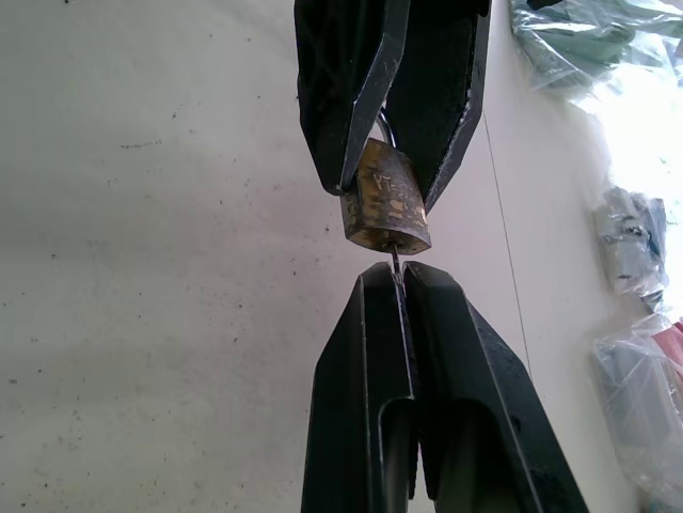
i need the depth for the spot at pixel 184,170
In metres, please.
0.152

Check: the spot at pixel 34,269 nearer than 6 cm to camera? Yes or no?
No

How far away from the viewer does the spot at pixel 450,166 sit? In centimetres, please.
10.6

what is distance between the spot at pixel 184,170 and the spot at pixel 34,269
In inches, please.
2.3

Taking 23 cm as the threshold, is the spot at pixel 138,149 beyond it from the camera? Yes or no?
No

